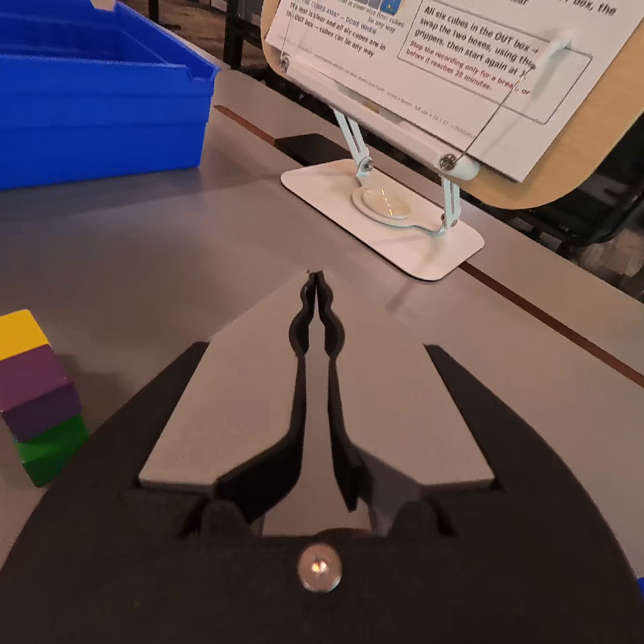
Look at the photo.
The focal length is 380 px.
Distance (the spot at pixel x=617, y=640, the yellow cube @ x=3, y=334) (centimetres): 21.4
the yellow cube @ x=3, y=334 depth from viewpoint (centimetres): 16.4
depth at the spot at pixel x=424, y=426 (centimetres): 7.5
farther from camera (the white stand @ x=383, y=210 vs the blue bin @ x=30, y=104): white stand
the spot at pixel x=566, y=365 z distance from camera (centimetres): 33.8
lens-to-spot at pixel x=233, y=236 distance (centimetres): 34.1
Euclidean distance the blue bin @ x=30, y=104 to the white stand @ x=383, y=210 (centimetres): 33.0
